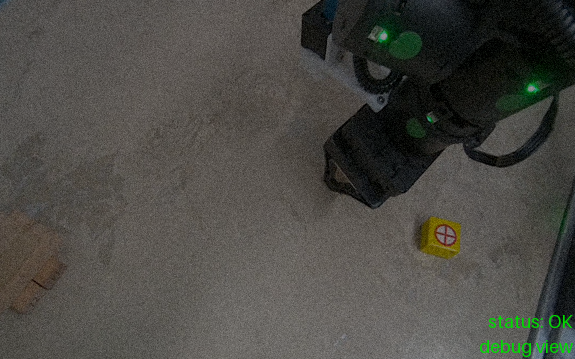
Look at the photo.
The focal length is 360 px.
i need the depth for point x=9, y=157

37.3 centimeters

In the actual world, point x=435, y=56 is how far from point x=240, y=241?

22.9 centimeters

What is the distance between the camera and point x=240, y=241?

35.3 centimeters

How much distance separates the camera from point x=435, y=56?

19.6 centimeters

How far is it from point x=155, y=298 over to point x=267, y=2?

39.1 centimeters

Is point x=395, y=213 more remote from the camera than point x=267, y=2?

no

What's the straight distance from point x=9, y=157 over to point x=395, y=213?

41.3 centimeters

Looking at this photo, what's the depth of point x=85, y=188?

36.4 centimeters

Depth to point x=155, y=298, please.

31.9 centimeters

